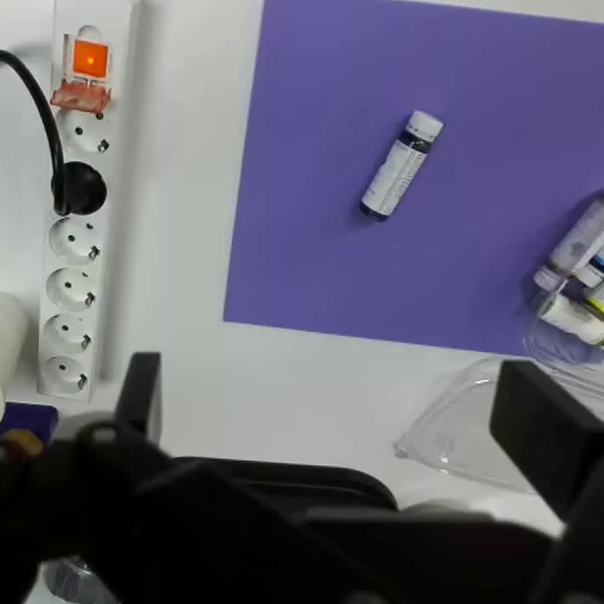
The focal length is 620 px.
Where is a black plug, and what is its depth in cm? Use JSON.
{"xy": [84, 188], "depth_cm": 44.2}
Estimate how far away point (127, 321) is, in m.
0.545
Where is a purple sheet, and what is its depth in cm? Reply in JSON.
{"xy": [458, 221], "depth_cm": 47.9}
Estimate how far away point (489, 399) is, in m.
0.561
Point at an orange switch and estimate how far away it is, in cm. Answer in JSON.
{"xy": [90, 59], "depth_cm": 40.4}
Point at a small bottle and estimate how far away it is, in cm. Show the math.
Pixel: (398, 169)
Endpoints: (371, 215), (430, 115)
Size in the image = sqrt((430 - 371)**2 + (215 - 115)**2) = 116 px
Physical size ~ 7.7 cm
Depth = focal length * physical size / size in the image = 620 * 7.7 / 116 = 41.2 cm
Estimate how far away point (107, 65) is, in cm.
40.5
